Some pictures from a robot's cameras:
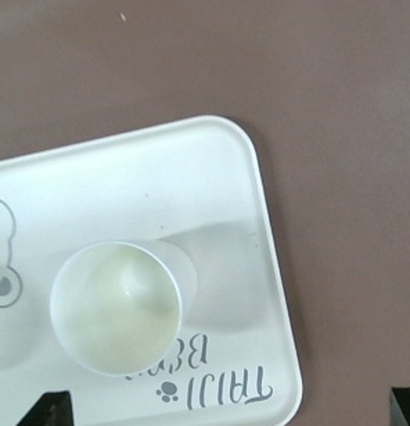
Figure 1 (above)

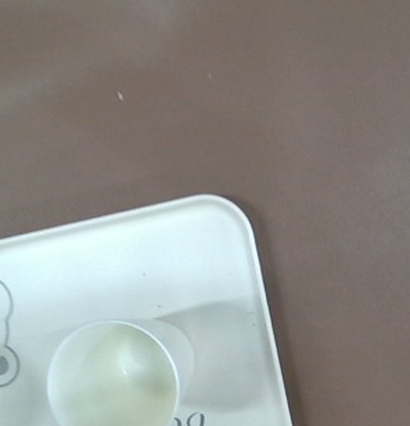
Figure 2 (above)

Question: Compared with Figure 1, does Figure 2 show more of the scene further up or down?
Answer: up

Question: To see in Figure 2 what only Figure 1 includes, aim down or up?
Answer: down

